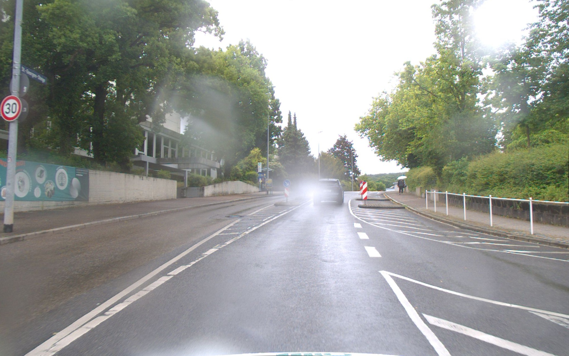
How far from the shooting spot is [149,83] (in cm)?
2943

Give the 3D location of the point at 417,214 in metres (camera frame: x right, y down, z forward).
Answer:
(6.08, 1.75, 22.63)

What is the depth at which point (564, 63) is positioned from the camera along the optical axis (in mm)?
21976

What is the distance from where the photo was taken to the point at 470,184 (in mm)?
23573

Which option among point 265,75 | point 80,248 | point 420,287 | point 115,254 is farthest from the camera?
point 265,75

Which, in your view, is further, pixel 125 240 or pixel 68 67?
pixel 68 67

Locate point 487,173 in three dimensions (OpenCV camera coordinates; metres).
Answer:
(8.77, -0.05, 21.20)

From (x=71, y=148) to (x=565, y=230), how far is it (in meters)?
20.6

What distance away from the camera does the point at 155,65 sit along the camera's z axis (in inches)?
845

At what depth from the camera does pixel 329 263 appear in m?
9.11

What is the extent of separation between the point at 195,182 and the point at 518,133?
2530 centimetres

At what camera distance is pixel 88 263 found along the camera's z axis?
8.37 metres

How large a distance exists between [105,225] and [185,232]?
293 centimetres

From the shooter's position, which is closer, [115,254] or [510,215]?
[115,254]

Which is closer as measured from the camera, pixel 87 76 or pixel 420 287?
pixel 420 287

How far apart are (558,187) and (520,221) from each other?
66.1 inches

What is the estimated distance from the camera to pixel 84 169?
2183cm

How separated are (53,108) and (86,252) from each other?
38.7ft

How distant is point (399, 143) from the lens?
57766 mm

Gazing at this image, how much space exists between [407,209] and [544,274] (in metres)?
17.8

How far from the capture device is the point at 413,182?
44.2 metres

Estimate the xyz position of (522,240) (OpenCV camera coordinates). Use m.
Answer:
(6.31, 1.69, 12.91)

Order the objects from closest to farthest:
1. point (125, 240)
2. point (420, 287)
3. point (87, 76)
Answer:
point (420, 287) → point (125, 240) → point (87, 76)
